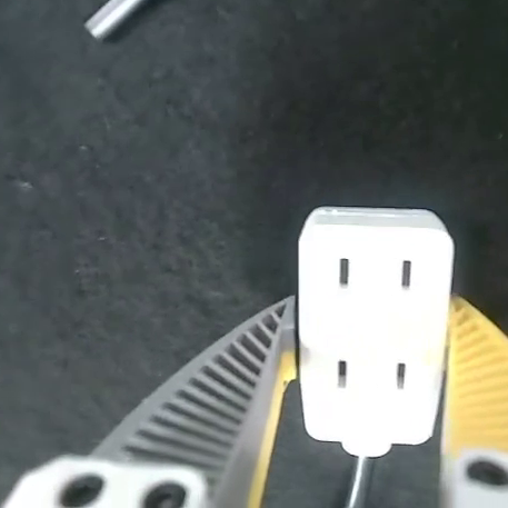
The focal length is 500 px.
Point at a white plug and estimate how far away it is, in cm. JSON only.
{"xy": [375, 264], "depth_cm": 10.8}
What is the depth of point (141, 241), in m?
0.14
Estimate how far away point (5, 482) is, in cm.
16.7
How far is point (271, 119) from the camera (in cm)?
12.4
